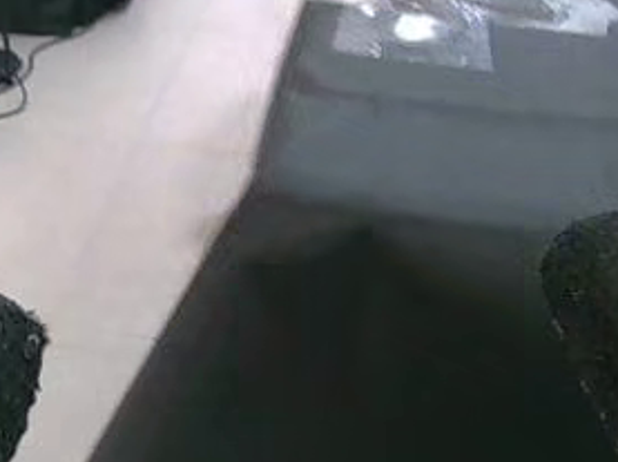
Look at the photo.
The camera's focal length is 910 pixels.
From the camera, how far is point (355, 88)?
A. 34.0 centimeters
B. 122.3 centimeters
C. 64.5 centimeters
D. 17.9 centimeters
A. 34.0 centimeters
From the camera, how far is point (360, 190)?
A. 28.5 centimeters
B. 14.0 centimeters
A. 28.5 centimeters
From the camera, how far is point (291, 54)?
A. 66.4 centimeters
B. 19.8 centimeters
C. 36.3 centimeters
C. 36.3 centimeters
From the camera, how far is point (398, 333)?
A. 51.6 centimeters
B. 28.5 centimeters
B. 28.5 centimeters
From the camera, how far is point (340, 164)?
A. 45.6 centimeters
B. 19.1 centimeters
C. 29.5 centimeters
C. 29.5 centimeters
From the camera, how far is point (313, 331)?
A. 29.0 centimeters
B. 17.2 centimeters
A. 29.0 centimeters
